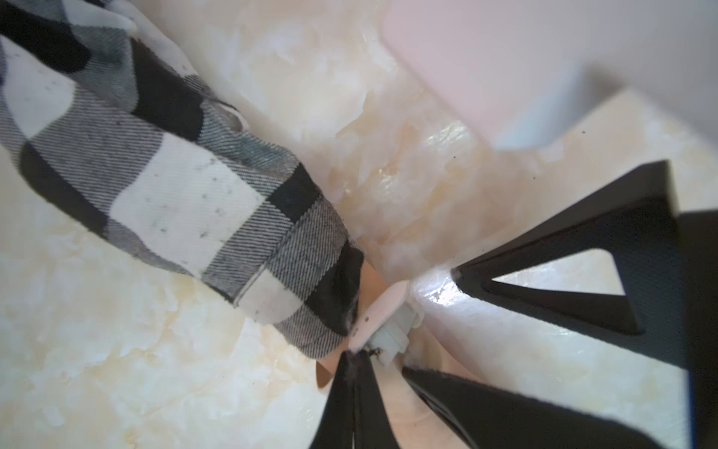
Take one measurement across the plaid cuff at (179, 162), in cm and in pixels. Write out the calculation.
Real span ≈ 7.6 cm
Endpoints: (107, 240), (231, 106)
Span in pixels = √((231 - 107)² + (240 - 106)²) = 183 px
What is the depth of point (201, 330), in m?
0.156
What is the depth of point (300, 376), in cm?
15.7
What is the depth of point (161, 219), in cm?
8.2
